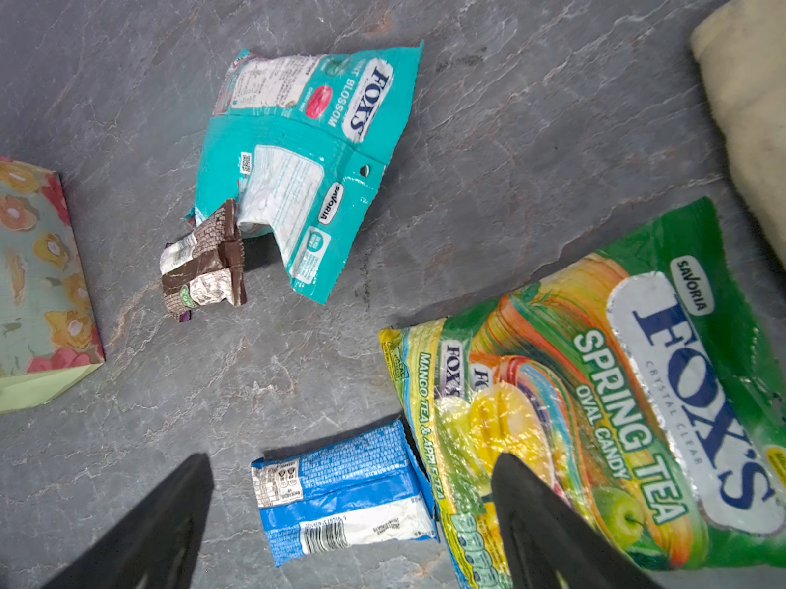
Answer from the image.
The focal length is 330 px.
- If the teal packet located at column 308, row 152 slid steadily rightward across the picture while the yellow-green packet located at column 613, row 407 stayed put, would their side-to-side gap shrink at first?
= yes
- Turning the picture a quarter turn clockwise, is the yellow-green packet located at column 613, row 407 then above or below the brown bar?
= below
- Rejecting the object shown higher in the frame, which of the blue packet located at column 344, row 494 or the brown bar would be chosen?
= the blue packet
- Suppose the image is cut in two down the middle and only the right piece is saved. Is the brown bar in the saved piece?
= no
